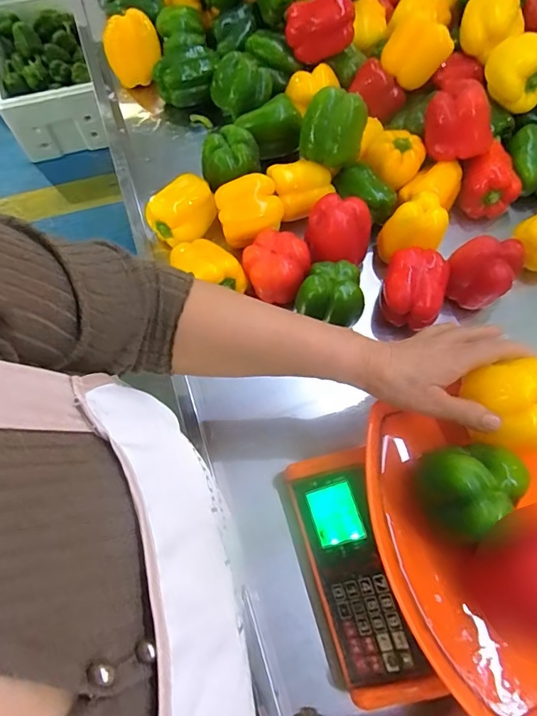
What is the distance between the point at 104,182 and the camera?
1.598 m

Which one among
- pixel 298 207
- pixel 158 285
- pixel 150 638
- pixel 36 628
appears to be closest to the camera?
pixel 36 628

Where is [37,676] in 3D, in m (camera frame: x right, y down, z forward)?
(-0.075, 0.104, 0.145)

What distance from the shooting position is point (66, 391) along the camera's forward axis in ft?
0.646

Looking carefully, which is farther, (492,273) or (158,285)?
(492,273)

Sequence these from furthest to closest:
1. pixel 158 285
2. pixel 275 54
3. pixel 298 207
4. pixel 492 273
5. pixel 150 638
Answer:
pixel 275 54, pixel 298 207, pixel 492 273, pixel 158 285, pixel 150 638

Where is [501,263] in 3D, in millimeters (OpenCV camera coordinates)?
(279, -114, 531)

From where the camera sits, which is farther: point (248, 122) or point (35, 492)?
point (248, 122)

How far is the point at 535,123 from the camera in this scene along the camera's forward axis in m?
0.638

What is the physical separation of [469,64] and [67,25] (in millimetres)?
1551

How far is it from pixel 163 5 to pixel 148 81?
0.401ft

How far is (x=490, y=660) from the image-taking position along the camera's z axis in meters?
0.368

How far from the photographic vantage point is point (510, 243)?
21.16 inches

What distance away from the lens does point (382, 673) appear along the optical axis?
417 mm

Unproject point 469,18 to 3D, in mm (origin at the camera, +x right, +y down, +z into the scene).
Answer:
(293, -495, 648)

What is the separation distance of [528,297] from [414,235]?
234 millimetres

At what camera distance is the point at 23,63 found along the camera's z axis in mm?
1509

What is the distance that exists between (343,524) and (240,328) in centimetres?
24.2

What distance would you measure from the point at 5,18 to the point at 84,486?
2.015 m

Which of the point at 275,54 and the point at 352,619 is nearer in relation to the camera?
the point at 352,619

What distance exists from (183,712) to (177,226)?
518 mm

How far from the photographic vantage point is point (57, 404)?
0.626 feet

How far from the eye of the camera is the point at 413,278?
53.9 cm
